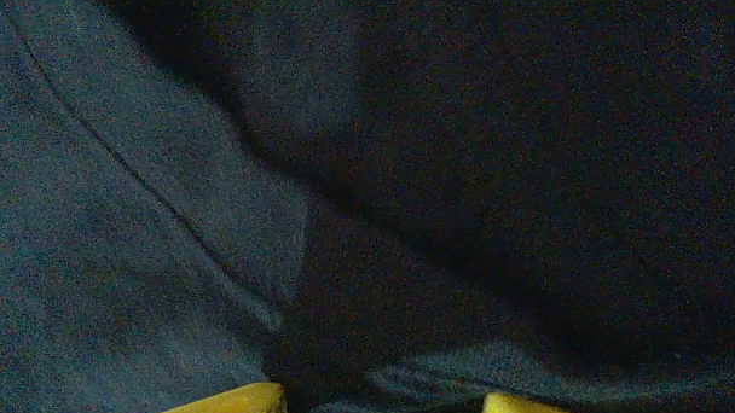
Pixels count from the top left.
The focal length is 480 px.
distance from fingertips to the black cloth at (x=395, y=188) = 1.7 in
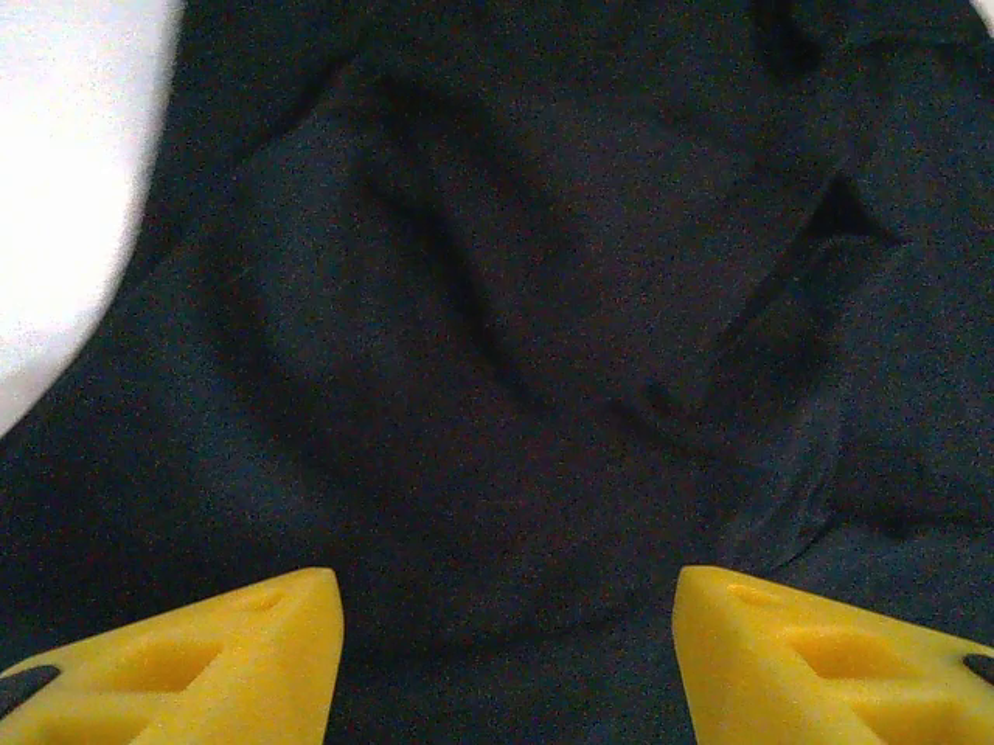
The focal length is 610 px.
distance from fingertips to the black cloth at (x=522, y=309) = 2.7 in
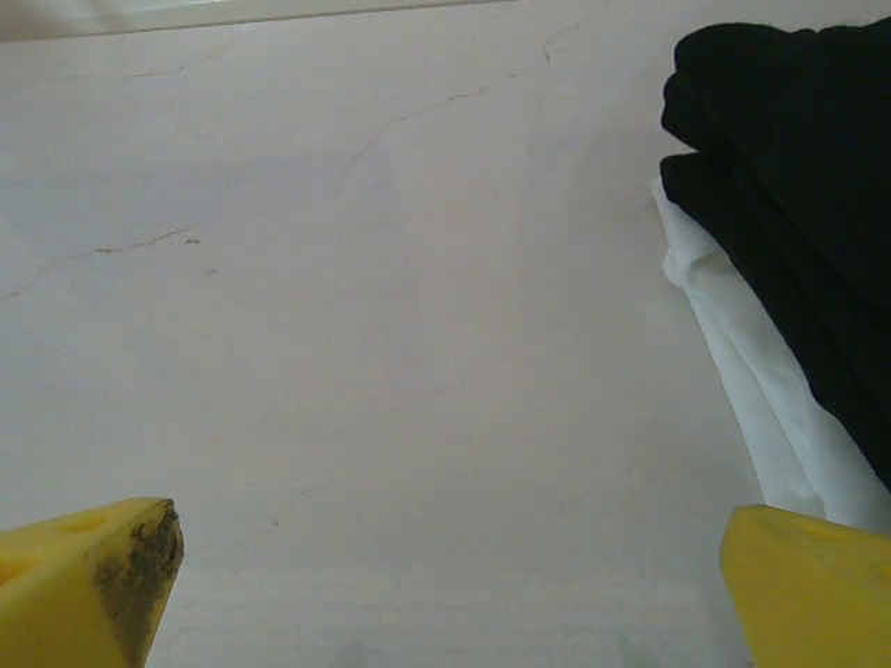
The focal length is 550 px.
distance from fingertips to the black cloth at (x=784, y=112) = 5.2 in
